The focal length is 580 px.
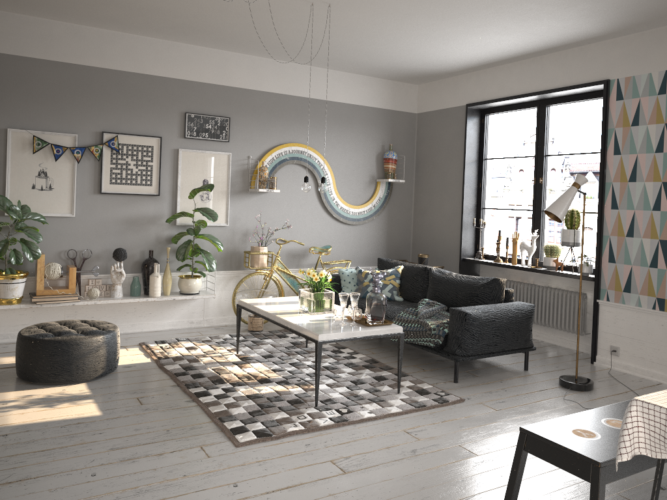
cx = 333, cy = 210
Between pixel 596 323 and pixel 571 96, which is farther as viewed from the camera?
pixel 571 96

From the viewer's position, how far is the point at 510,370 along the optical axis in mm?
5011

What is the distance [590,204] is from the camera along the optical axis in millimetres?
39870

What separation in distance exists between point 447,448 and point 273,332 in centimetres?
294

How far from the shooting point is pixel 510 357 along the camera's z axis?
5.42 meters

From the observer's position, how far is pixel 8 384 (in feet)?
13.6

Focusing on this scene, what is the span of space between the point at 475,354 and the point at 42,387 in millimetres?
3252

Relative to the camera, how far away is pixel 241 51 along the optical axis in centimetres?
625

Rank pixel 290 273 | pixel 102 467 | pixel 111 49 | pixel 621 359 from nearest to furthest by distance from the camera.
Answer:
pixel 102 467, pixel 621 359, pixel 111 49, pixel 290 273

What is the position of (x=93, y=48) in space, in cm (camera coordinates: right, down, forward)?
(-233, -157, 558)

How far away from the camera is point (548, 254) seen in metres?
5.90

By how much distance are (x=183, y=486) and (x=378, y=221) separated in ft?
16.2

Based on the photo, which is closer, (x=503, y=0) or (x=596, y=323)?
(x=503, y=0)

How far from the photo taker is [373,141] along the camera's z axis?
24.0 ft

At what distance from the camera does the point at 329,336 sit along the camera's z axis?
12.8 ft

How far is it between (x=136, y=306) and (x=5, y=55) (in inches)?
104

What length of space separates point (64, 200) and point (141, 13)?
190 cm

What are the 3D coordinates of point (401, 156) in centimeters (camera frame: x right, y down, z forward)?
(89, -71, 756)

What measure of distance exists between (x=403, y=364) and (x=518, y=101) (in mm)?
3191

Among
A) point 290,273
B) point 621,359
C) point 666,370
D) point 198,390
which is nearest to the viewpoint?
point 198,390

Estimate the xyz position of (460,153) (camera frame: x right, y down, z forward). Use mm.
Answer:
(1528, -691, 6949)

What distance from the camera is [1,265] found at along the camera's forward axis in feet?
17.2
